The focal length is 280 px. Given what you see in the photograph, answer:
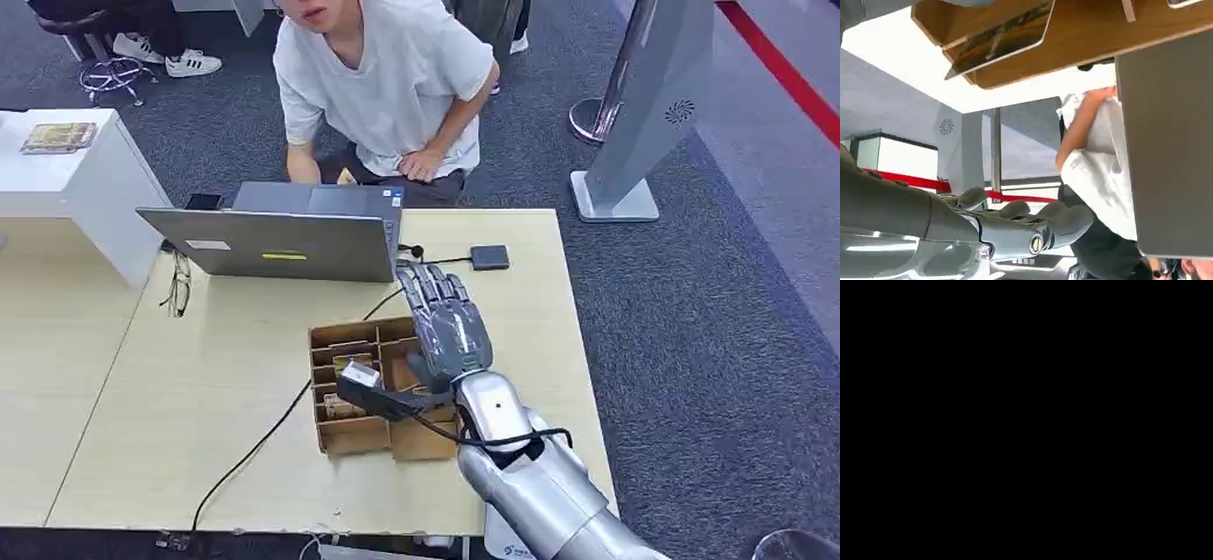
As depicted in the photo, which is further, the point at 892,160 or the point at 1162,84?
the point at 892,160

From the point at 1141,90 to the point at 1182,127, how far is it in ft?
0.164

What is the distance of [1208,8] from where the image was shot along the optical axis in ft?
0.386

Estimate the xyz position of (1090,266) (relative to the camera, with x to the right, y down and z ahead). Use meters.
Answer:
(0.422, 0.842, 1.875)

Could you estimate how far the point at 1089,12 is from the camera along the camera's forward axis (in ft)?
0.486

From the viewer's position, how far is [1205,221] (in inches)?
7.70

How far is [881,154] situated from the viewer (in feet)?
10.507

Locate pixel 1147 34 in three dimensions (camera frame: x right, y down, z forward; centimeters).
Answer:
(5.6, -4.9, 12.8)

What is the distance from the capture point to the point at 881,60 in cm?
39.4

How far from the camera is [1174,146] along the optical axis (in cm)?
22.6

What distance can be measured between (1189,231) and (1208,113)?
0.098 meters

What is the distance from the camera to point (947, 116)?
153.2 cm

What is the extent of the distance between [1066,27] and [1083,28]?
10mm

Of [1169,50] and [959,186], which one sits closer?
[1169,50]

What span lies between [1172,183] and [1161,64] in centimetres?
11.8

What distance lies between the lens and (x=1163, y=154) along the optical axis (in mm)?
226

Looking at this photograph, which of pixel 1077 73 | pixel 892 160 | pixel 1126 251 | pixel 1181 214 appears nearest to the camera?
pixel 1181 214

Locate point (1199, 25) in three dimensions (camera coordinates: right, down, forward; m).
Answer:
(0.073, -0.049, 0.118)

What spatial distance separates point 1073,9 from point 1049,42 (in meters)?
0.022

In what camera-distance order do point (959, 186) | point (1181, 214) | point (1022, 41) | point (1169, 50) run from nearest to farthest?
point (1022, 41), point (1181, 214), point (1169, 50), point (959, 186)

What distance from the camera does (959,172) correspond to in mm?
1416

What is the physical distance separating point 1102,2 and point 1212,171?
15.0 centimetres

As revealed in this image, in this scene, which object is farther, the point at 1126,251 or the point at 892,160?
the point at 892,160
